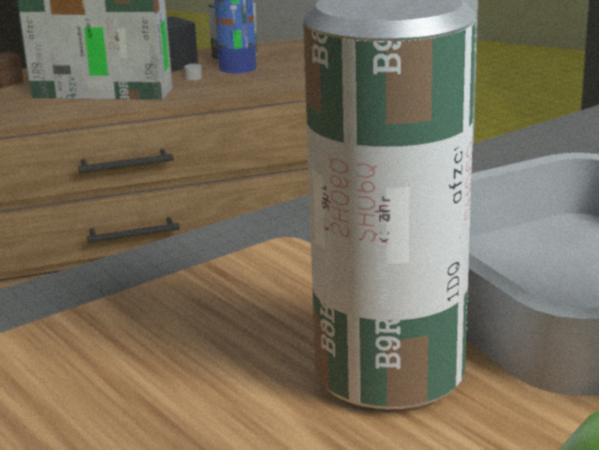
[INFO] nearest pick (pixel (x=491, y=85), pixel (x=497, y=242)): pixel (x=497, y=242)
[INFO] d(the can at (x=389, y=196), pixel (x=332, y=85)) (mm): 38
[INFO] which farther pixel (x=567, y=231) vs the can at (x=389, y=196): pixel (x=567, y=231)
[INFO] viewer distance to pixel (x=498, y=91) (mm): 3405
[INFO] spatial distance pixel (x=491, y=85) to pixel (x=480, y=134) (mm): 459
